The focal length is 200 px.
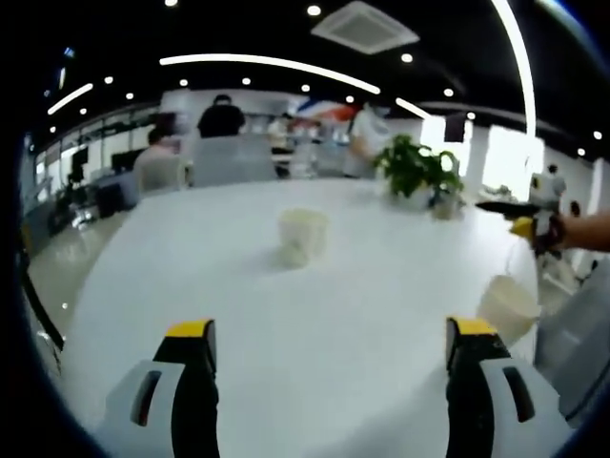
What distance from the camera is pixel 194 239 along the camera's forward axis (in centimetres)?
38.0

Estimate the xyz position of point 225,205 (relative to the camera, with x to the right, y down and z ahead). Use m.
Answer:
(-0.334, -0.097, 0.611)

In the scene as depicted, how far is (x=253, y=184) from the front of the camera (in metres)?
0.96

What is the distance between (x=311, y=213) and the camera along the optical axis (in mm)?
364

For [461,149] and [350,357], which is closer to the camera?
[350,357]

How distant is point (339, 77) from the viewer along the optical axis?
10.376 feet

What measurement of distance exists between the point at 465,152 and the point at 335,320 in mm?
5888

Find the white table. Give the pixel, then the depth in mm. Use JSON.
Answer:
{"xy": [286, 324], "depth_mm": 222}

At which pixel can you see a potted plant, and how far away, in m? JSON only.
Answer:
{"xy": [417, 171], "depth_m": 0.678}

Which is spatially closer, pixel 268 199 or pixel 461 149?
pixel 268 199

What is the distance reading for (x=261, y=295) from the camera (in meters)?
0.26

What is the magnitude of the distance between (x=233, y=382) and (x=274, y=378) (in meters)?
0.04

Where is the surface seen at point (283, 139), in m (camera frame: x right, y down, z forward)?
(-0.878, -1.954, 3.801)

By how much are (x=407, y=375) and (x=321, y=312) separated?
0.13 meters

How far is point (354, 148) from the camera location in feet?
4.84

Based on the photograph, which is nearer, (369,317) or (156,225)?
(369,317)

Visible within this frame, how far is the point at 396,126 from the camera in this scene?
219.87 inches

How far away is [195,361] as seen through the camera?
0.198ft

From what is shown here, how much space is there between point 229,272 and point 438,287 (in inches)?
14.01
